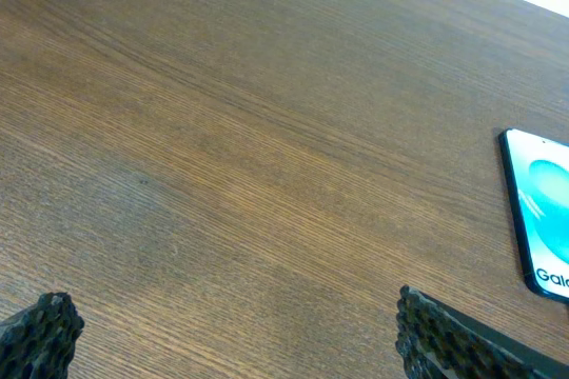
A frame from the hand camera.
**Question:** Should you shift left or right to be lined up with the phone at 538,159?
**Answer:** right

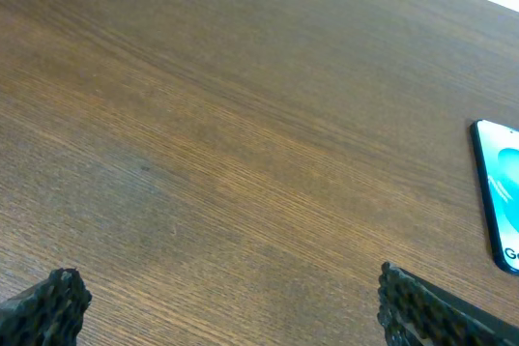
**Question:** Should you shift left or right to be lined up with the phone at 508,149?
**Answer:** right

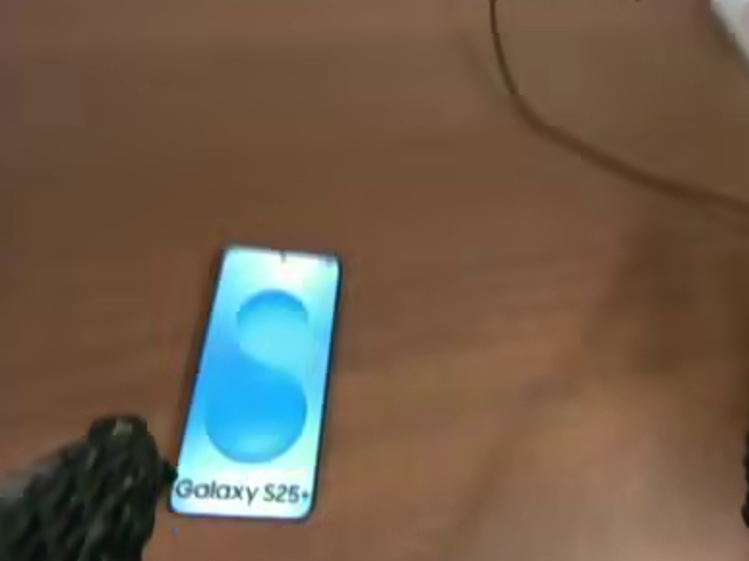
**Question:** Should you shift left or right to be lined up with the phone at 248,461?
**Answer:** left

